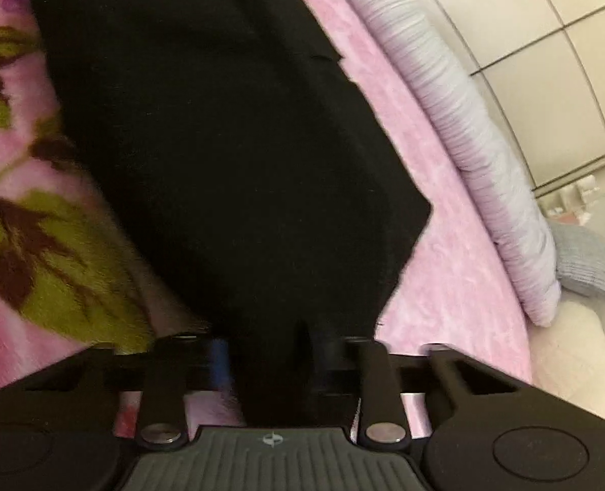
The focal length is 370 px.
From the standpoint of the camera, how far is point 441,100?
0.823m

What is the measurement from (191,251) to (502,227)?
3.261 feet

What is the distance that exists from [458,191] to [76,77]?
81.0 centimetres

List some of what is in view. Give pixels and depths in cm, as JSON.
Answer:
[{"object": "black garment", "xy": [227, 121], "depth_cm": 17.1}]

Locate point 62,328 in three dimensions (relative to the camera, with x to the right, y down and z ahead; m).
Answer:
(-0.073, 0.026, 0.097)

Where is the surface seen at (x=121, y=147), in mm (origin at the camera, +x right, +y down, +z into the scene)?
(-61, -33, 115)

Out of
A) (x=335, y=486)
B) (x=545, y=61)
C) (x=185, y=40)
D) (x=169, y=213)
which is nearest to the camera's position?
(x=335, y=486)

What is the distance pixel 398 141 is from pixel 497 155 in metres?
0.519

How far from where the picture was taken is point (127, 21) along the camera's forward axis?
0.136 m

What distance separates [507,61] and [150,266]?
7.703ft

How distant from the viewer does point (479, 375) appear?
0.077 meters

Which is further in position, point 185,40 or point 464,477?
point 185,40

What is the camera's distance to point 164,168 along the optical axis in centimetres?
12.7

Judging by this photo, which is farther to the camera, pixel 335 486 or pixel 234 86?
pixel 234 86

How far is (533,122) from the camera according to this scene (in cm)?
190.0

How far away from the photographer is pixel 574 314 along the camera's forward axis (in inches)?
37.95

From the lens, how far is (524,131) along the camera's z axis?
6.408 feet

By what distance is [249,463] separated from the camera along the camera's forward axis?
5.1 centimetres
